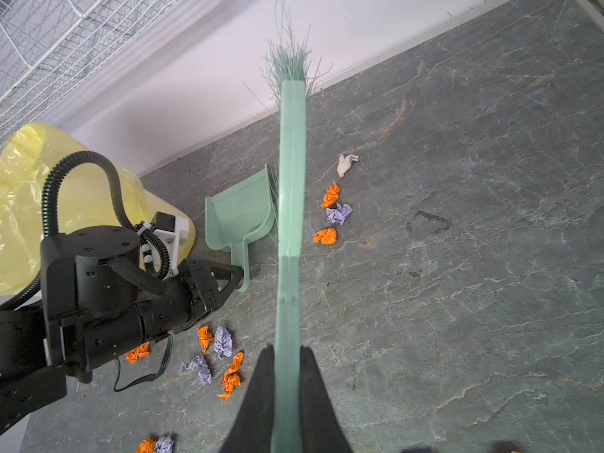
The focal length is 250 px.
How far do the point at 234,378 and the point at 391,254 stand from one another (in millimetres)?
269

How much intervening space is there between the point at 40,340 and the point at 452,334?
391 mm

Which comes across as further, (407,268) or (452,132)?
(452,132)

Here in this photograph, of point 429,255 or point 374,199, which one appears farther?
point 374,199

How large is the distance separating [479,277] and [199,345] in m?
0.40

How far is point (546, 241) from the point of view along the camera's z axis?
280 millimetres

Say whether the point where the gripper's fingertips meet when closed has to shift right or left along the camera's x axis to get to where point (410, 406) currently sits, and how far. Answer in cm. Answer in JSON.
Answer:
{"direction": "right", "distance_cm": 12.0}

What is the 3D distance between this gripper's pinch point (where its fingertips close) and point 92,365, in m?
0.23

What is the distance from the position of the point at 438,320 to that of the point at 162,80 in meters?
0.60

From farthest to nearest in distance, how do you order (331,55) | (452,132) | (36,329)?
(331,55) → (452,132) → (36,329)

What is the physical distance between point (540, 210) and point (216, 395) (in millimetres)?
463

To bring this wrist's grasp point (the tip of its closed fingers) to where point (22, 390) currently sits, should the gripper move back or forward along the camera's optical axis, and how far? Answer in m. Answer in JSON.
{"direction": "forward", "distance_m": 0.080}

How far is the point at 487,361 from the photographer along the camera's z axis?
268 mm

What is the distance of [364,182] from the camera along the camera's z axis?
38.8cm

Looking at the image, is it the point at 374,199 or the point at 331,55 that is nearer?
the point at 374,199

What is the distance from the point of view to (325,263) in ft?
1.22

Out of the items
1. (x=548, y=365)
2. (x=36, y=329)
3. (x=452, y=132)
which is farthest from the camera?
(x=452, y=132)

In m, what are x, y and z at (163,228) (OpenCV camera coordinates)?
(-0.186, 0.002, 0.327)

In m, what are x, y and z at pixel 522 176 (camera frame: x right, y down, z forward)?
(0.251, -0.054, 0.308)

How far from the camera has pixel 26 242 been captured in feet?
0.91

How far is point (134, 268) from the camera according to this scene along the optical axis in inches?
8.25

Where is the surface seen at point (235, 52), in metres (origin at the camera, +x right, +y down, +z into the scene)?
(-0.124, -0.304, 0.456)

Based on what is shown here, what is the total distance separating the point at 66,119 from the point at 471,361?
84.4cm

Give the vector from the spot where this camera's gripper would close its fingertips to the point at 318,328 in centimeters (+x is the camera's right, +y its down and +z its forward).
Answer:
(2.9, 7.9, 24.9)

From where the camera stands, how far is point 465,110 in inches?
14.19

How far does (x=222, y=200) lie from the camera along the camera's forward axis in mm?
502

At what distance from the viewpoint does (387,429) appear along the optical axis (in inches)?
11.11
